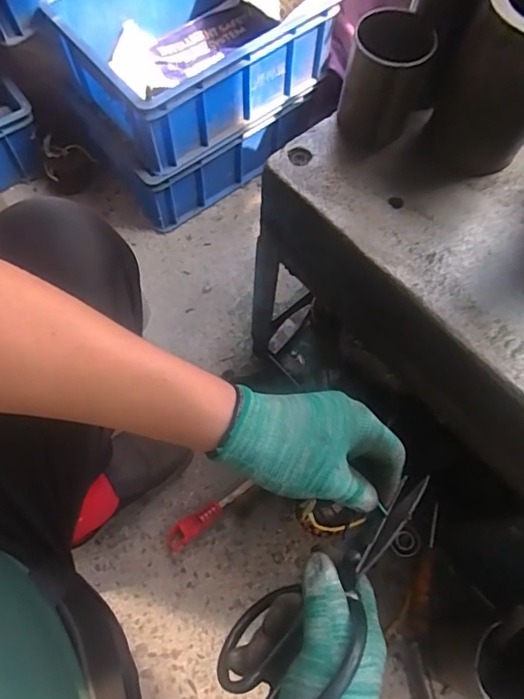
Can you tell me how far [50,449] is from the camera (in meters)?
0.433

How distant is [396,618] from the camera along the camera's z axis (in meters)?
0.724

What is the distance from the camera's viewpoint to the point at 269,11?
887 millimetres

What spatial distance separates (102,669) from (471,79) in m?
0.553

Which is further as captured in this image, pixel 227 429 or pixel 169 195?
pixel 169 195

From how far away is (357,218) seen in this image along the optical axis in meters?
0.458

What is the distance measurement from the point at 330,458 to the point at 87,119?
2.681ft

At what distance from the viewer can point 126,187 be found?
97.8cm

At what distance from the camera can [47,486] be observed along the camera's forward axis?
1.401ft

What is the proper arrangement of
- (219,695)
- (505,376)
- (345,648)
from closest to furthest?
(345,648), (505,376), (219,695)

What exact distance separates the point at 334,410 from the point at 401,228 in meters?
0.202

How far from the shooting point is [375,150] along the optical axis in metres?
0.492

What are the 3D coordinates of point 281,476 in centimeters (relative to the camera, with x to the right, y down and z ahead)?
(1.3, 8.6, 32.9)

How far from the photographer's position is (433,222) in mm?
464

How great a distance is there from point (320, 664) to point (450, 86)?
1.573ft

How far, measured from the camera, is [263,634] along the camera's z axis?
324 mm

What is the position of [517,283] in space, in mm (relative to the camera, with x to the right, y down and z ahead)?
(224, -57, 442)

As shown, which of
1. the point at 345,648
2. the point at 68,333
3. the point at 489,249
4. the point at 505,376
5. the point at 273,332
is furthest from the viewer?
the point at 273,332

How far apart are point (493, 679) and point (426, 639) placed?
0.301ft

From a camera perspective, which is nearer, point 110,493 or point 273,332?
point 110,493

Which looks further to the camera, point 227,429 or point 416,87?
point 416,87

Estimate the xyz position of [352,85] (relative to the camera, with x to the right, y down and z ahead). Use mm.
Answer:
(81, -239, 462)

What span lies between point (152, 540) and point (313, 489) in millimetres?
512
